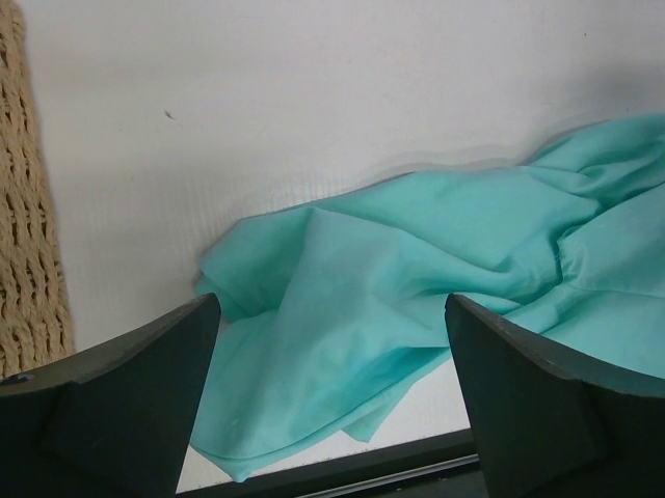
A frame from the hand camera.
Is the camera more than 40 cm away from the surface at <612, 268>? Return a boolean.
False
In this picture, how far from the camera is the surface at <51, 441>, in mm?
62 mm, roughly.
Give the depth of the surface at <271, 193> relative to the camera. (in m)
About 0.292 m.
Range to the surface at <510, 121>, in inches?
Close to 12.8 in.
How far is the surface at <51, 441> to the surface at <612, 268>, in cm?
I get 35.1 cm.
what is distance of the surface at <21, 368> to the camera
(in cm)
Estimated at 21.3 cm.
